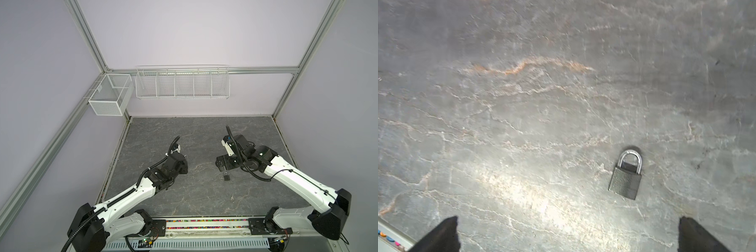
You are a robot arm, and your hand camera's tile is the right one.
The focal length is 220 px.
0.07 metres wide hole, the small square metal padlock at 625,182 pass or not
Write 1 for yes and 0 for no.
1

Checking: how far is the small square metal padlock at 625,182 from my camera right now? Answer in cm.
25.6

